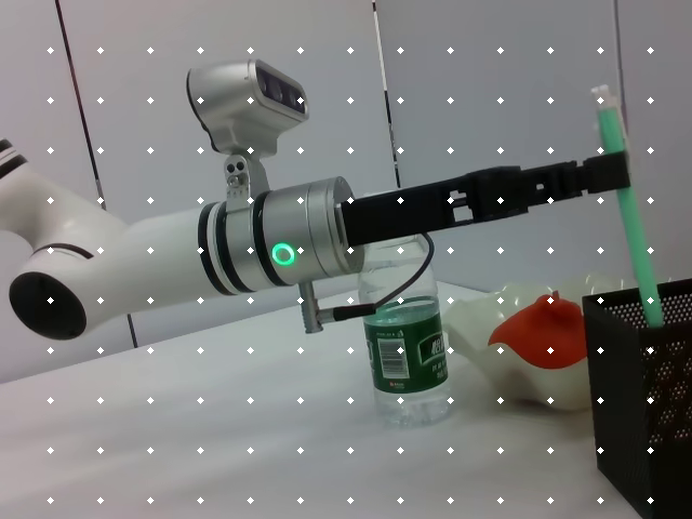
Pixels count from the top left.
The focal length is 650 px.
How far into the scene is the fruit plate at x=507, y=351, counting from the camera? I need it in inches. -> 18.2in
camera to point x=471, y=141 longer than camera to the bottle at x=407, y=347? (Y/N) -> Y
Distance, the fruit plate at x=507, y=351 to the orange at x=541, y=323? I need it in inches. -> 2.0in
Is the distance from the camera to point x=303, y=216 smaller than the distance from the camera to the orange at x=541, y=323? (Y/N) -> Y
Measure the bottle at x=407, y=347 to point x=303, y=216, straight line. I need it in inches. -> 5.9in
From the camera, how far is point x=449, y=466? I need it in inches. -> 17.1in
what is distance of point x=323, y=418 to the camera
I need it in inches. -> 21.1in
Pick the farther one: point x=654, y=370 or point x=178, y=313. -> point x=178, y=313
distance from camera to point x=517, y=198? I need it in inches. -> 13.9in
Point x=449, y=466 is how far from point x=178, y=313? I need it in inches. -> 21.0in
